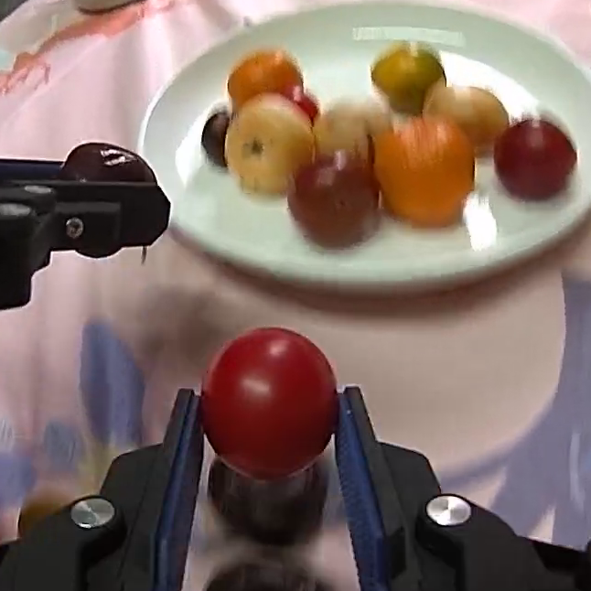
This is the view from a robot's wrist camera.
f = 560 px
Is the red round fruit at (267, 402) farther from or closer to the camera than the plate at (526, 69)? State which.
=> closer
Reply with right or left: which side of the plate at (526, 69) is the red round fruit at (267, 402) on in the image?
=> left
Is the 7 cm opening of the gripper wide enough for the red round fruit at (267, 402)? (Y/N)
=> Y
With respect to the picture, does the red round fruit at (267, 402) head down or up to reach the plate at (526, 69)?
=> up
